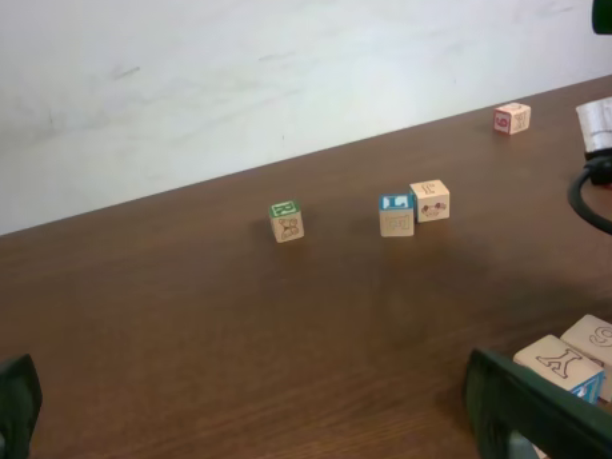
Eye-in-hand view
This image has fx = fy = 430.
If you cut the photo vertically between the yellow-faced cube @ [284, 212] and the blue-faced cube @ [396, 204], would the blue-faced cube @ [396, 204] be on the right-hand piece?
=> yes
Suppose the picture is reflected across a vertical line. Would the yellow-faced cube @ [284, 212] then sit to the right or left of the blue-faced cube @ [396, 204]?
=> right
